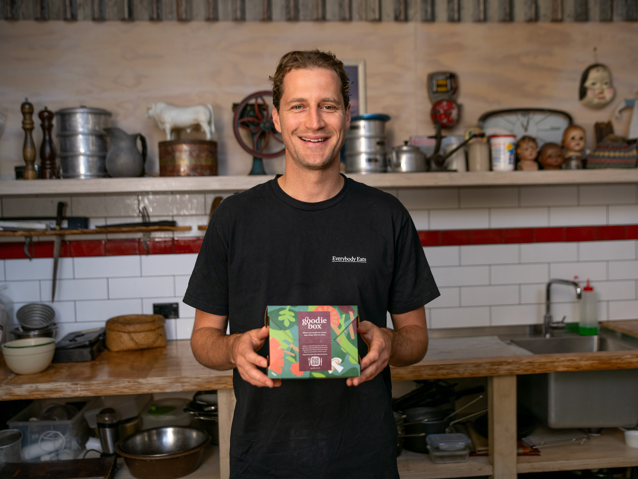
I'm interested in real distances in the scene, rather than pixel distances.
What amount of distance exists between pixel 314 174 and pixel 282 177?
0.13 m

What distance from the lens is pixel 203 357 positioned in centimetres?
140

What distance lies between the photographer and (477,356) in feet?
7.68

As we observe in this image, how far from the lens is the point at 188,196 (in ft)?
8.94

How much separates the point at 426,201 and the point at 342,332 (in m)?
1.78

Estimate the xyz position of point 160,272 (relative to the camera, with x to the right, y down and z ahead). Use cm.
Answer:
(-77, 16, 274)

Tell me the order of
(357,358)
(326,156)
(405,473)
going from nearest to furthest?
(357,358) → (326,156) → (405,473)

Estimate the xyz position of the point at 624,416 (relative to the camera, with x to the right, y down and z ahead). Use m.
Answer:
(1.30, 0.75, 2.35)

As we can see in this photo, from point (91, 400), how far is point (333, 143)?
6.37 feet

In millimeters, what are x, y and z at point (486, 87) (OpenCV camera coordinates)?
(859, -774, 2835)

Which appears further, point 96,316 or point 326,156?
point 96,316

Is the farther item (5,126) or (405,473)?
(5,126)

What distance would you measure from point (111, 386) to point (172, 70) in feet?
4.91

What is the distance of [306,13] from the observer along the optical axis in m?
2.74

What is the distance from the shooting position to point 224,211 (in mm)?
1440

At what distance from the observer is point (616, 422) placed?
2354mm

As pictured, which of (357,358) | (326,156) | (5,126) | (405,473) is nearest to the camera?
(357,358)

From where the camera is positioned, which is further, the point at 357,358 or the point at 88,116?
the point at 88,116

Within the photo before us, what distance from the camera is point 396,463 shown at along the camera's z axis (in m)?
1.41

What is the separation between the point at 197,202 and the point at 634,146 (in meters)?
2.12

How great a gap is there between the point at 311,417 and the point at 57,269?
1811 mm

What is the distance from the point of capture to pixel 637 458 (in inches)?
88.9

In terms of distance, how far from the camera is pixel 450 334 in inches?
111
